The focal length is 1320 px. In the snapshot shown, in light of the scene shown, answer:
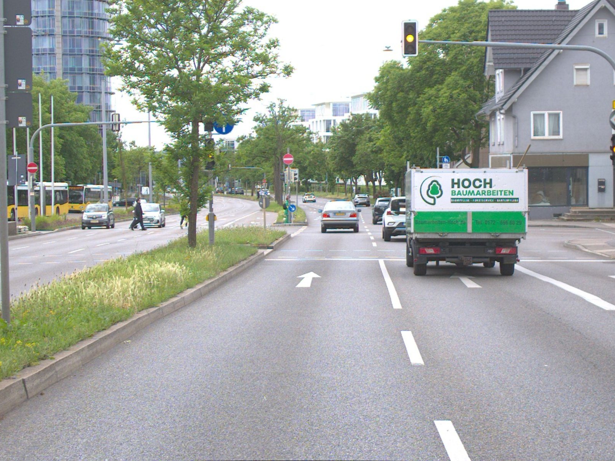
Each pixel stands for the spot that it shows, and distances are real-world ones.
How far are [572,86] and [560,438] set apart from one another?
64630 millimetres

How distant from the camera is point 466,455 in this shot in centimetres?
792

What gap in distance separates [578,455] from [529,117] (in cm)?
6463

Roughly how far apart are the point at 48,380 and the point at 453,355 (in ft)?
14.6

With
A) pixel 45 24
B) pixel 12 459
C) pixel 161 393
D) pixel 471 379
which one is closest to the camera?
pixel 12 459

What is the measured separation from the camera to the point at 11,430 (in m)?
8.61

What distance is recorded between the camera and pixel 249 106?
31512 millimetres

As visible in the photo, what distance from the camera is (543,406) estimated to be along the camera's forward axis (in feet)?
33.2

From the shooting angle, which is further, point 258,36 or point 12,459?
point 258,36

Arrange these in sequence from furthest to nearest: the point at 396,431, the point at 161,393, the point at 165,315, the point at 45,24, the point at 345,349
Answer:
the point at 165,315, the point at 345,349, the point at 45,24, the point at 161,393, the point at 396,431

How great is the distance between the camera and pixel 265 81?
33352 mm

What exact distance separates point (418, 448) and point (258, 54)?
2240 centimetres

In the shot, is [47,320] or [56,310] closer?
[47,320]

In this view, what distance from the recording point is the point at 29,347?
11299 mm

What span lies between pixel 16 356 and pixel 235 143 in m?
21.3

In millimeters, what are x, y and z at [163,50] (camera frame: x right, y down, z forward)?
(-3397, -4234, 31016)

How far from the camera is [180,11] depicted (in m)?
30.3

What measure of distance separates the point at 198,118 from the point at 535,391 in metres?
19.4

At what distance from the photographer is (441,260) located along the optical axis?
25.4 metres

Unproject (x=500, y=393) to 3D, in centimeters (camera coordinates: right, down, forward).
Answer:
(155, 130, 1058)

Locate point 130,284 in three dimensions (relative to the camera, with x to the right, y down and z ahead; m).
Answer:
(-2.23, 0.67, 16.59)

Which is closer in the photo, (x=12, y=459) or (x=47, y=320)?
(x=12, y=459)

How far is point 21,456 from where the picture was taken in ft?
25.7
